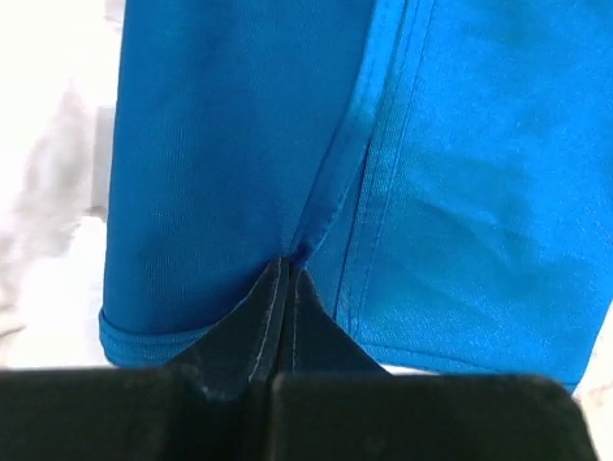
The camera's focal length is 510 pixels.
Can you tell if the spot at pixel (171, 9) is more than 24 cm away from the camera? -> No.
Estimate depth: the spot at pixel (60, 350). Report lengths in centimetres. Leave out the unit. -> 15.0
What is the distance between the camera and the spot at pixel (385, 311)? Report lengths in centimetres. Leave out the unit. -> 16.9
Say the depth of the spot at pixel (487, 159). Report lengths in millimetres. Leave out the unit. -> 156
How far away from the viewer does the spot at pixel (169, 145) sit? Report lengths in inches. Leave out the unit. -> 5.1
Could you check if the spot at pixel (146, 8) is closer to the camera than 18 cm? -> Yes.
